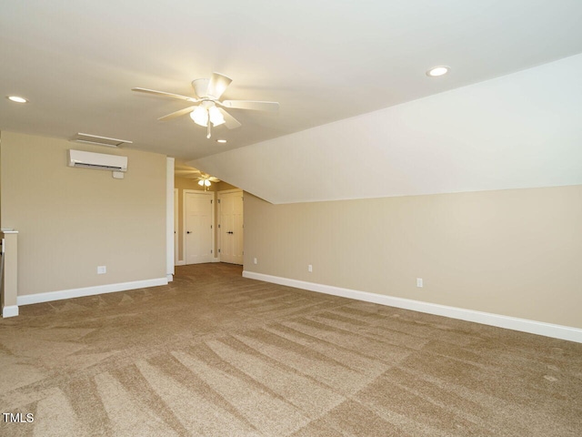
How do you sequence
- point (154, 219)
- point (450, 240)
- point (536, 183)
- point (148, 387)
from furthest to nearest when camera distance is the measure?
point (154, 219)
point (450, 240)
point (536, 183)
point (148, 387)

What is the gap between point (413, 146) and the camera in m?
3.77

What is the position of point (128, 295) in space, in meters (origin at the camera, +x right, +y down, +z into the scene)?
(-2.79, 1.32, 5.30)

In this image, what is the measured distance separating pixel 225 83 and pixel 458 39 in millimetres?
1823

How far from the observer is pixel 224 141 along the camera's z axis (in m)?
5.06

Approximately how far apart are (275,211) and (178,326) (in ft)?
10.9

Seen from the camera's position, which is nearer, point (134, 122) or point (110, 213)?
point (134, 122)

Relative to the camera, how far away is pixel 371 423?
1921 mm

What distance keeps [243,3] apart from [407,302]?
410 cm

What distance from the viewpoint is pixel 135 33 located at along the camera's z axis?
220 centimetres

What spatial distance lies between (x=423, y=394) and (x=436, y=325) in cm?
168

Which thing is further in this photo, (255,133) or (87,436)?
(255,133)

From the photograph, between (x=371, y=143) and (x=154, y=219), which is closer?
(x=371, y=143)

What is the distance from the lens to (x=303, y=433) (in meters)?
1.82

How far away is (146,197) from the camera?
19.8 ft

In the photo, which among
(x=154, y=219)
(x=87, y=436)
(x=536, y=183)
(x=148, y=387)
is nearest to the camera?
(x=87, y=436)

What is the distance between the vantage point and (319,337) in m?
3.37

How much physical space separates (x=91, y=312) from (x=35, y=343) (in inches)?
43.3

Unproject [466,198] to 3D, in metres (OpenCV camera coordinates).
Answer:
(2.25, -0.25, 3.94)

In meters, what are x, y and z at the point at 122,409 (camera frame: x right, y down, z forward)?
(-1.13, 1.27, 2.05)

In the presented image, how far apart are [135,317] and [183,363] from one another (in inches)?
68.8

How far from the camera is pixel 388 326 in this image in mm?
3713

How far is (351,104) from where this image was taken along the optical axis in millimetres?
3480
